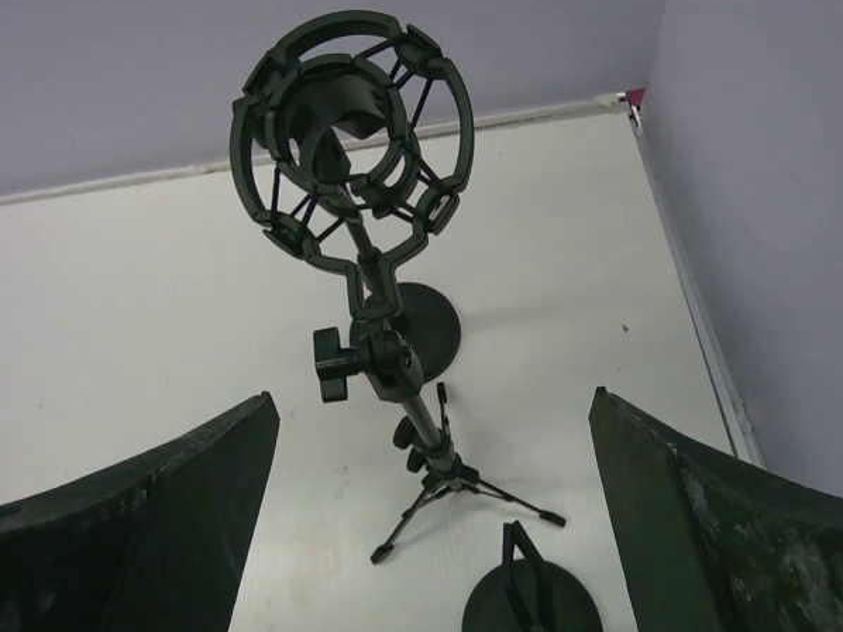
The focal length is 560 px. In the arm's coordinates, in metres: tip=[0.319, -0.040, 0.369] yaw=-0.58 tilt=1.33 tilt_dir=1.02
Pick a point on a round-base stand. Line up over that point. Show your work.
Round-base stand: at (427, 323)
Spot straight below the gripper: (488, 539)
Offset right in the image ≈ -0.051 m
Offset up in the image ≈ 0.195 m
Image right, in the arm's axes = (cos(yaw), sin(yaw)) = (cos(-0.58), sin(-0.58)) = (0.836, -0.548)
Image up, in the arm's axes = (-sin(yaw), cos(yaw)) = (0.548, 0.836)
Move = offset right * image right + offset up * image up = -0.051 * (0.836, -0.548) + 0.195 * (0.548, 0.836) = (0.064, 0.191) m
New position = tip + move = (0.319, -0.040) + (0.064, 0.191) = (0.383, 0.151) m
Distance to move = sqrt(0.064^2 + 0.191^2) = 0.201 m
Lined up already (within 0.02 m)? 0.201 >= 0.02, so no
